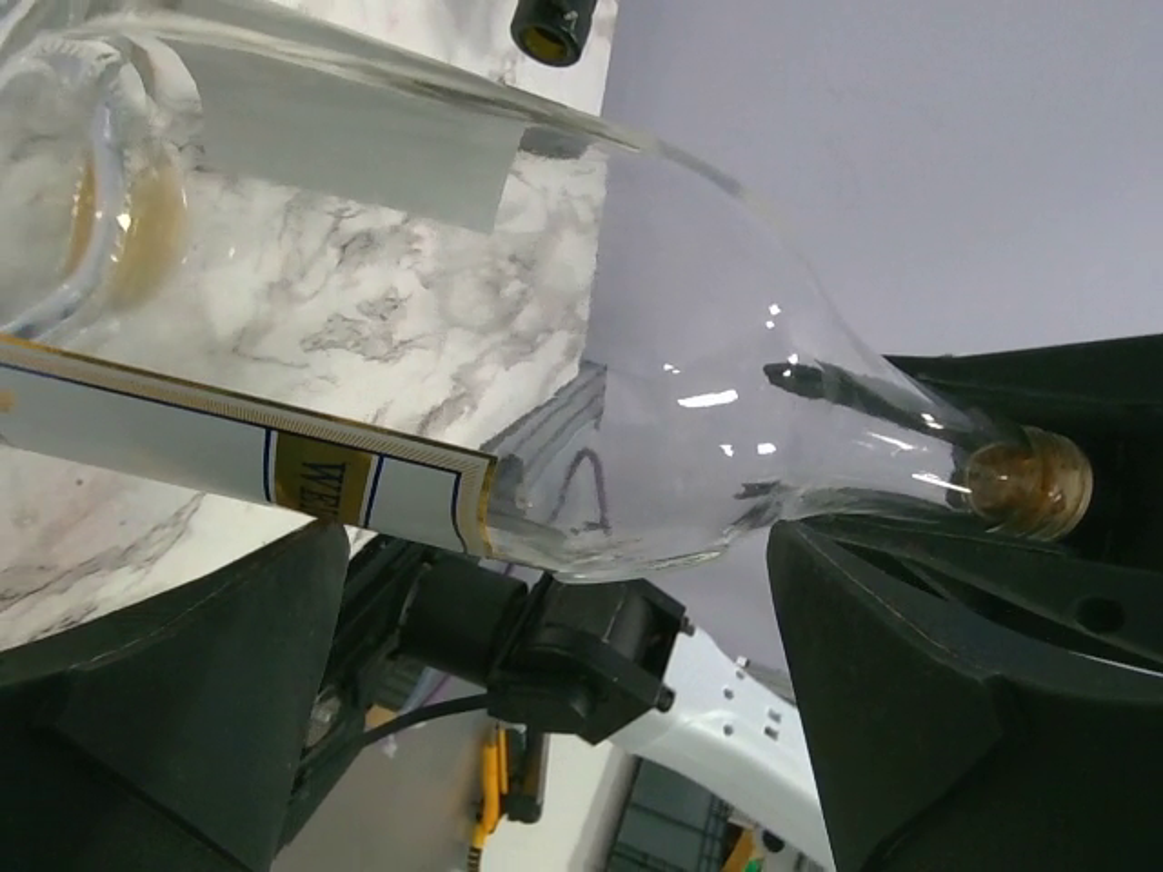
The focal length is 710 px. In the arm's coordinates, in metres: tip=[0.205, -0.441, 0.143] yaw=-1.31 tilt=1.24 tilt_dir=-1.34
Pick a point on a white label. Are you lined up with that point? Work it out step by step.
White label: pixel (346, 491)
Going straight down, the gripper lands at: (67, 390)
Offset right in the picture ≈ -0.022 m (as if seen from straight overhead; perspective puts the point's pixel right of the landing spot)
Offset up in the picture ≈ 0.034 m (as if seen from straight overhead; perspective puts the point's pixel below the landing spot)
Picture right, in the arm's axes = (cos(yaw), sin(yaw)) = (cos(-1.31), sin(-1.31)) = (0.258, -0.966)
Picture up, in the arm's axes = (-sin(yaw), cos(yaw)) = (0.966, 0.258)
Move = offset right × picture right + offset up × picture up = -0.022 × (0.258, -0.966) + 0.034 × (0.966, 0.258) = (0.027, 0.030) m
Goal = tip + move = (0.205, -0.441) + (0.027, 0.030) = (0.232, -0.411) m
Length of the move = √(0.027² + 0.030²) = 0.040 m
Lined up (within 0.02 m)? 0.040 ≥ 0.02, so no
